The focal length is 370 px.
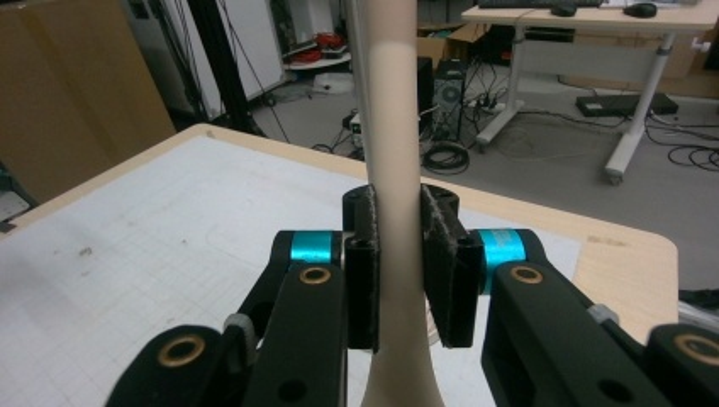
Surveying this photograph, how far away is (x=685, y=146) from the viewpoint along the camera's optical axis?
5.412 feet

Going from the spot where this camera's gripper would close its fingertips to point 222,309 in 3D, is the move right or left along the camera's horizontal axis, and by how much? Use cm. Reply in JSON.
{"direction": "left", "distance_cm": 17.1}

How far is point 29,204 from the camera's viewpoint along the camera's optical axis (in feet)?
6.061

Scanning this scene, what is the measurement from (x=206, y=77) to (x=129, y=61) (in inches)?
15.37

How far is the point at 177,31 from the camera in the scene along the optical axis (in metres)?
1.607

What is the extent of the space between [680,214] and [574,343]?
5.618 feet

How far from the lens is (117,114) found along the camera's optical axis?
6.042 ft

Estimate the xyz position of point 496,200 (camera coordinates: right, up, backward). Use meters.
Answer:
(0.199, 0.003, -0.537)

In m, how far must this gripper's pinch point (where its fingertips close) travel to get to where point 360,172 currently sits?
0.531

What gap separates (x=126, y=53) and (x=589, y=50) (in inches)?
85.70

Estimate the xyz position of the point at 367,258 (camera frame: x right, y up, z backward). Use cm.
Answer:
(0.2, -1.2, -7.7)

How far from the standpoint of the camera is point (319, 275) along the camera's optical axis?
71mm

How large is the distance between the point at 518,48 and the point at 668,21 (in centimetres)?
73.1

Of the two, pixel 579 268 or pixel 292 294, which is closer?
pixel 292 294

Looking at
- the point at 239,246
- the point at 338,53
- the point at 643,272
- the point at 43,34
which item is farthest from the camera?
the point at 338,53

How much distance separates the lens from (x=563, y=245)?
0.453 meters

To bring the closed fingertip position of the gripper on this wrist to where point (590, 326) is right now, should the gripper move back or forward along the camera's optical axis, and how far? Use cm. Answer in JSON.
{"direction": "back", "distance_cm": 5.7}

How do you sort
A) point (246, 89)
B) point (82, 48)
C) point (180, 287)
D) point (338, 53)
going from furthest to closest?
point (338, 53), point (246, 89), point (82, 48), point (180, 287)

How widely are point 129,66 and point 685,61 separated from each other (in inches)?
113.85

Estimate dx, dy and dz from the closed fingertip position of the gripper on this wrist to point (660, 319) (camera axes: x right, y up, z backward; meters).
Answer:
(0.296, -0.112, -0.258)

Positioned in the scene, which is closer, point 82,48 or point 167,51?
point 82,48

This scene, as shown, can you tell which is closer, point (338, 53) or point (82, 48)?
point (82, 48)

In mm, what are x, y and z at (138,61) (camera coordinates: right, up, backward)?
(-1121, 715, -1856)

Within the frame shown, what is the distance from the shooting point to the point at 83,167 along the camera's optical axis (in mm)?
1802

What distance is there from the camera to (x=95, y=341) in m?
0.423

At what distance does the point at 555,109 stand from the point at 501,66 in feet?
2.335

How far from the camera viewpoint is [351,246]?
0.078 metres
